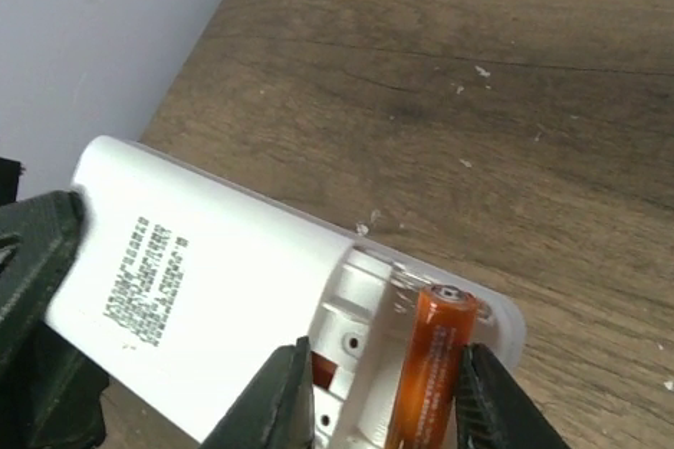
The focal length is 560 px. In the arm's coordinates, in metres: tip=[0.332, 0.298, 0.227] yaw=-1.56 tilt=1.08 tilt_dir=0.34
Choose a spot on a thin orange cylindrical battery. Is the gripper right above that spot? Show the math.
Thin orange cylindrical battery: at (447, 310)
Spot straight below the gripper: (407, 379)
Gap right in the picture ≈ 0.010 m
Gap up in the picture ≈ 0.010 m
Picture right, in the arm's axes = (cos(yaw), sin(yaw)) = (cos(-1.56), sin(-1.56)) = (0.011, -1.000)
Picture up, in the arm's axes = (-sin(yaw), cos(yaw)) = (1.000, 0.011)
Move = gap right × picture right + gap up × picture up = 0.010 × (0.011, -1.000) + 0.010 × (1.000, 0.011) = (0.010, -0.010) m
Target = tip + move = (0.332, 0.298) + (0.010, -0.010) = (0.342, 0.288) m
Distance to move = √(0.010² + (-0.010)²) = 0.014 m
Lined up (within 0.02 m)? 0.014 < 0.02, so yes
